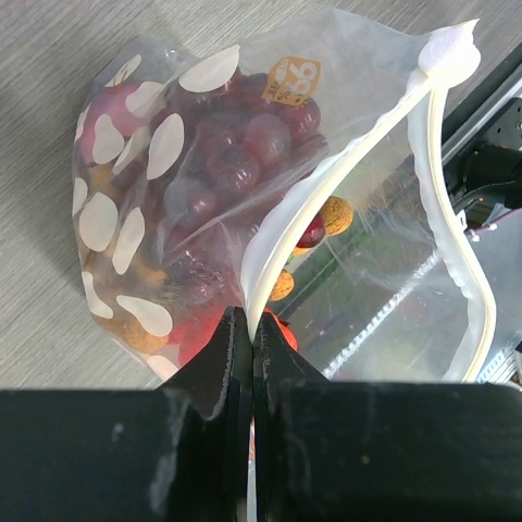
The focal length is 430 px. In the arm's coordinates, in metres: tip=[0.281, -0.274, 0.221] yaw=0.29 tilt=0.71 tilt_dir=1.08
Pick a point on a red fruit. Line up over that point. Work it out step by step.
Red fruit: pixel (266, 135)
Where the gripper would land: (107, 195)
Error right in the image ≈ 0.026 m
Error up in the image ≈ 0.057 m
Image right, in the arm's axes = (cos(yaw), sin(yaw)) = (cos(0.29), sin(0.29)) = (0.958, 0.286)
Image up, in the arm's axes = (-sin(yaw), cos(yaw)) = (-0.286, 0.958)
Move = error right · image right + error up · image up = 0.026 · (0.958, 0.286) + 0.057 · (-0.286, 0.958) = (0.009, 0.062) m
New position = tip + move = (0.281, -0.274) + (0.009, 0.062) = (0.290, -0.212) m
Length of the move = √(0.009² + 0.062²) = 0.063 m
Lined up before moving (within 0.02 m)? 0.063 ≥ 0.02, so no
